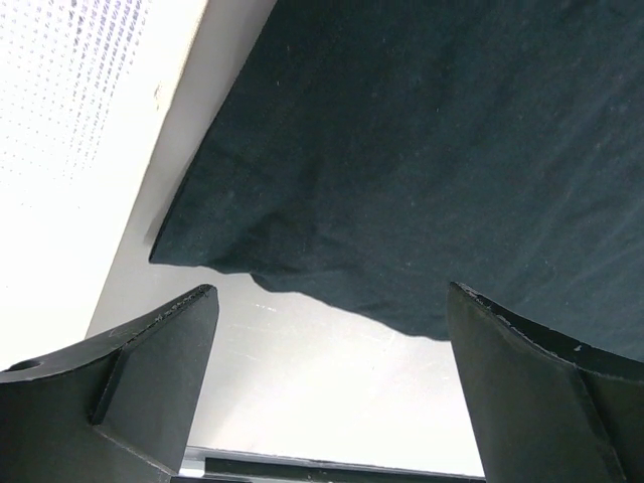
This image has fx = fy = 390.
Compute the depth of the point at x=582, y=100 in camera coordinates. Use mm. 162 mm
Compute the depth of the point at x=23, y=178 in camera coordinates. Use mm. 150 mm
In this picture, how far from the camera is the point at x=310, y=142 (mm)? 158 mm
Determine whether the point at x=364, y=328 or the point at x=495, y=410 is closer to the camera. the point at x=495, y=410
Which object lies further away from the lens, the point at x=238, y=34 or the point at x=283, y=453? the point at x=283, y=453
Estimate the real-world distance between the point at x=364, y=328 and the point at x=283, y=453. Use mm. 168 mm
